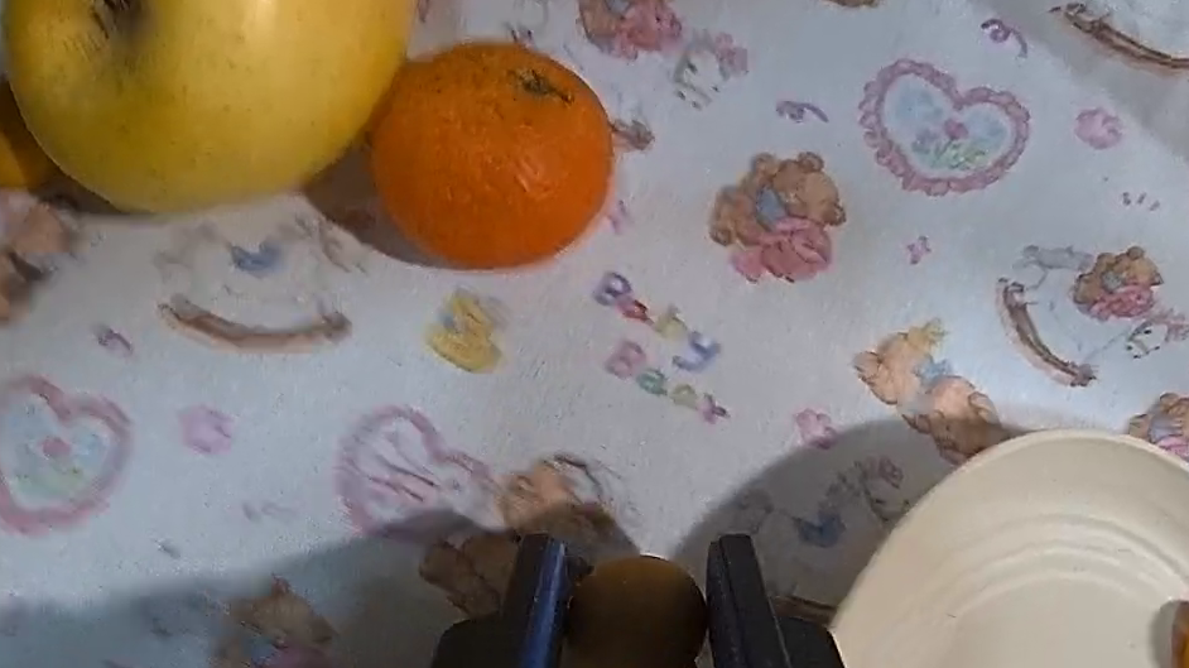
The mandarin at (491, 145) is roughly 4.8cm across.
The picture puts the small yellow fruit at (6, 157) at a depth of 12.4cm.
